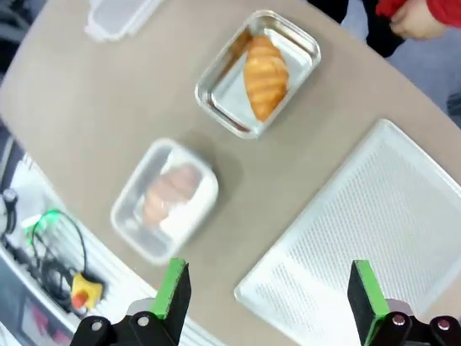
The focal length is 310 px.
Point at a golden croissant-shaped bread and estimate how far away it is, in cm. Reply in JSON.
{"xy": [265, 71], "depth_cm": 44.2}
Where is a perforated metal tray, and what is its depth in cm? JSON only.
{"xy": [390, 210], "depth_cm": 49.0}
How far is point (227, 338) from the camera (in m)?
0.54
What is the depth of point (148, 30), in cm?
49.9
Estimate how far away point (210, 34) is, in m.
0.49
